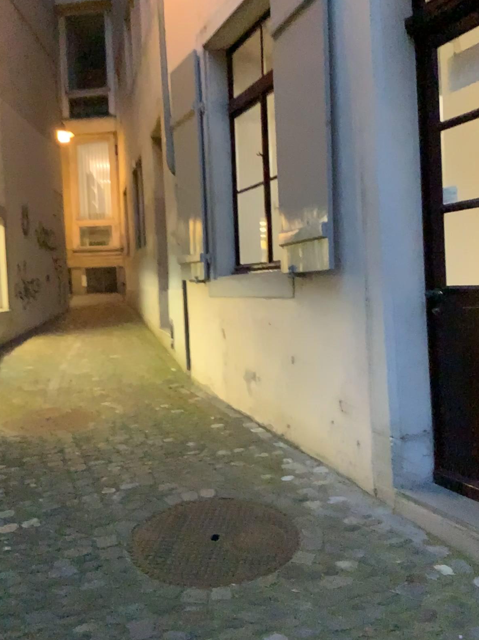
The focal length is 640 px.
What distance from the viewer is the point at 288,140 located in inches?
141

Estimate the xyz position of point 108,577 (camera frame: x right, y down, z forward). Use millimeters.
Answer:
(-507, 1000, 2524)

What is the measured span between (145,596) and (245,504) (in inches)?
31.9

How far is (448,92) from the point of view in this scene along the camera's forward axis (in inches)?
128

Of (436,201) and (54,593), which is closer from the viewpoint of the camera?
(54,593)

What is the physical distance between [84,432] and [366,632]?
258 cm

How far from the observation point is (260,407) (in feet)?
14.4

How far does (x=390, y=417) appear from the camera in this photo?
3.05 m

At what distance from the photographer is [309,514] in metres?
2.98

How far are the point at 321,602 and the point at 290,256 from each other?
5.97ft

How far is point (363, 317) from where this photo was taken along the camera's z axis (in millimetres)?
3021

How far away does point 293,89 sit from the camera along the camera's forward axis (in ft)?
11.5

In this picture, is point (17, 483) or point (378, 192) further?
point (17, 483)

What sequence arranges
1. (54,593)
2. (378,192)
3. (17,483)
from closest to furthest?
(54,593)
(378,192)
(17,483)

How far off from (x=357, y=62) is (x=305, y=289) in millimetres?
1205

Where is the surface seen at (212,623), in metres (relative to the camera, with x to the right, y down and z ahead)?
(-0.09, 1.03, 2.21)

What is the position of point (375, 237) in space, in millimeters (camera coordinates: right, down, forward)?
(624, -375, 2952)

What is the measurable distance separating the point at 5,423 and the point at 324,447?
7.65 feet

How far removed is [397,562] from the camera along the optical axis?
8.32 feet

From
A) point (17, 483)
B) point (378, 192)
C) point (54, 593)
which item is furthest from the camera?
point (17, 483)

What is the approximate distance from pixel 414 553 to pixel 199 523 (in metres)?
0.95

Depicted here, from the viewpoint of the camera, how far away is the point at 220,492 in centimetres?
325
